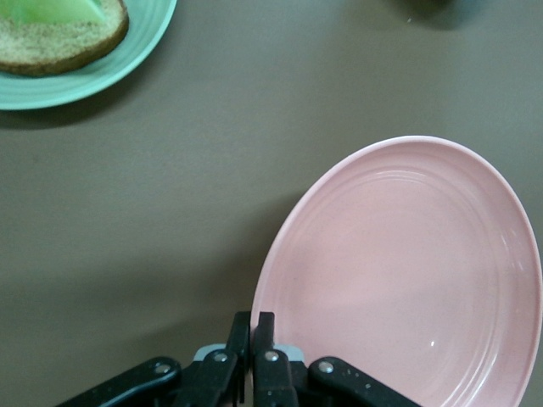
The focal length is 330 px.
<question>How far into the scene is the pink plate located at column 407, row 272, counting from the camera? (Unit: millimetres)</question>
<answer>About 191 mm.</answer>
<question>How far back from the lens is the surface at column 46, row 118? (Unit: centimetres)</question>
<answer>It's roughly 20.8 cm from the lens.</answer>
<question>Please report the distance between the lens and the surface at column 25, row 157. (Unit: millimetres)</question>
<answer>I'd say 204 mm.</answer>
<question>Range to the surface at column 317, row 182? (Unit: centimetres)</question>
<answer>The surface at column 317, row 182 sits about 15.0 cm away.</answer>
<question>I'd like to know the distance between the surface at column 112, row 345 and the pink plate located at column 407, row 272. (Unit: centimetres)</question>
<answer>It comes to 19.4 cm.</answer>
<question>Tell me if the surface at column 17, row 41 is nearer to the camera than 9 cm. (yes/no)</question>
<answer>no</answer>
